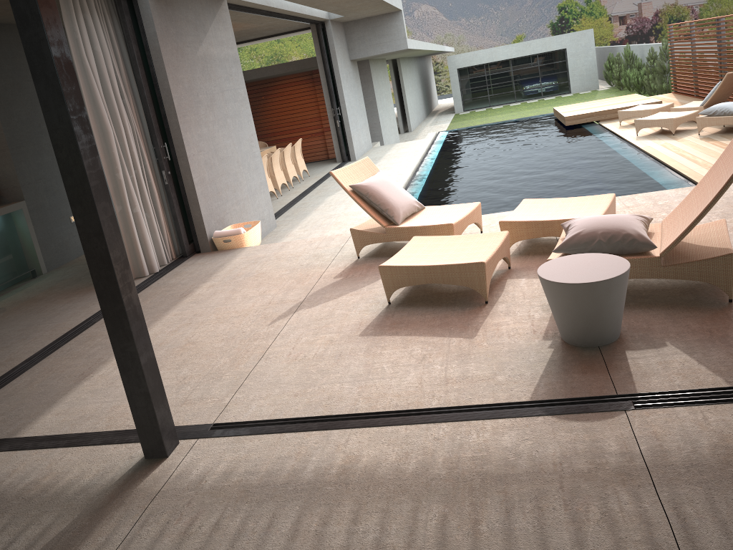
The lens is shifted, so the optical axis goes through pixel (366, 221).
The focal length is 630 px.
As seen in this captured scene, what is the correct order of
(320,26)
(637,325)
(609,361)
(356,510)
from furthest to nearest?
(320,26), (637,325), (609,361), (356,510)

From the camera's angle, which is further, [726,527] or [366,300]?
[366,300]

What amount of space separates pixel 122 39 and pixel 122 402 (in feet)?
14.2

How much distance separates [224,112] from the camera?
804cm

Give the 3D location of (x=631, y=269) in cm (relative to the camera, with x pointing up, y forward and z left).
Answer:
(-28, 372, -156)

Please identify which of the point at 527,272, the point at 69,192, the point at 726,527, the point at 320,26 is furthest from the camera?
the point at 320,26

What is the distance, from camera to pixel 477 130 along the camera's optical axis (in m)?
16.5

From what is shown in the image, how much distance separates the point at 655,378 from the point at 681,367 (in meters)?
0.16

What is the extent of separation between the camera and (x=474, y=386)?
3.17 m

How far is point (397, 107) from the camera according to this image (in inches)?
1013

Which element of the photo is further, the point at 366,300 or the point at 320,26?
the point at 320,26

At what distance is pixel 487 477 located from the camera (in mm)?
2442

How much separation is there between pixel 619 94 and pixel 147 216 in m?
22.8

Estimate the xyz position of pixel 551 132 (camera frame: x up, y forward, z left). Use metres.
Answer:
(1.92, 13.62, -3.98)

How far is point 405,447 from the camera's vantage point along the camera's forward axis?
2.73 m

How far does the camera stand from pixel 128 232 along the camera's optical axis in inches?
253

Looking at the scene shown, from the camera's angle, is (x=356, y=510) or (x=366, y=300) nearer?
(x=356, y=510)

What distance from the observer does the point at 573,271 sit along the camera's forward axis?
11.0 ft

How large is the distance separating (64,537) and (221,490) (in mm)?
639

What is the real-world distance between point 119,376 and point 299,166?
9.34m

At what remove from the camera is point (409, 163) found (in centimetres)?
1305

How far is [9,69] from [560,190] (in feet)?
22.8

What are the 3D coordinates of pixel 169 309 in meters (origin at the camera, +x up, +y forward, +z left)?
(-0.74, 5.35, 1.67)
